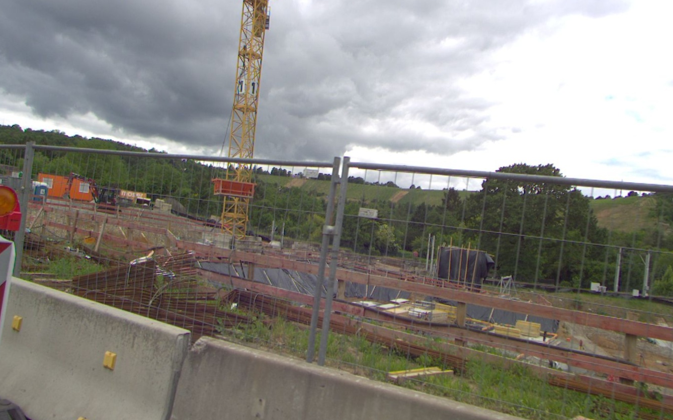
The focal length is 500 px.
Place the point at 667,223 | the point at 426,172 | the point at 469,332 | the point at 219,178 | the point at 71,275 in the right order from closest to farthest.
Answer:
1. the point at 667,223
2. the point at 426,172
3. the point at 469,332
4. the point at 71,275
5. the point at 219,178

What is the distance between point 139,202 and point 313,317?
218ft

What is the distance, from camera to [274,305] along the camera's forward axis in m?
7.56

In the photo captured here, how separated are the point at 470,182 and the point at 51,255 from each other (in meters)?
10.5

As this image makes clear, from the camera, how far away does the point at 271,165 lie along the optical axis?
347 centimetres

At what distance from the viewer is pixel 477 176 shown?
110 inches

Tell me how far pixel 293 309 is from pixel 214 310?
149 centimetres

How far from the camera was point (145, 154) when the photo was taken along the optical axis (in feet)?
13.5

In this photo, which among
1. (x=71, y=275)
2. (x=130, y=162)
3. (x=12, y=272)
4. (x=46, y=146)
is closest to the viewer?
(x=12, y=272)

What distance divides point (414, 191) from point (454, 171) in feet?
0.83

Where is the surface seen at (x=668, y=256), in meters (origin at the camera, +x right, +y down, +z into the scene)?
(1.64, 0.22, 2.46)

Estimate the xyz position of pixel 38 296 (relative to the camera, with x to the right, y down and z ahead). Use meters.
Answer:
(-4.73, 1.33, 7.77)

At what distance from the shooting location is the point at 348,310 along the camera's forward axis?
759cm

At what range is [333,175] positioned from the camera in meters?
3.16

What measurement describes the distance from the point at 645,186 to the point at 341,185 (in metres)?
1.62

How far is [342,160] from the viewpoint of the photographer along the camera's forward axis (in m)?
3.19

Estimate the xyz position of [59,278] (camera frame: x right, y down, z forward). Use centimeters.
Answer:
(-508, 120, 895)

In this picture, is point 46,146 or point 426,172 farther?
point 46,146

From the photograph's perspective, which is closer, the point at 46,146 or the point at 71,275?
the point at 46,146

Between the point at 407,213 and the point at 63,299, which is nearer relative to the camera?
the point at 407,213

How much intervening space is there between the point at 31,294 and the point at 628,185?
27.4 ft

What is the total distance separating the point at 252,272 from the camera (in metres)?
8.92

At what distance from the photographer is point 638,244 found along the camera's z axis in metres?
2.49
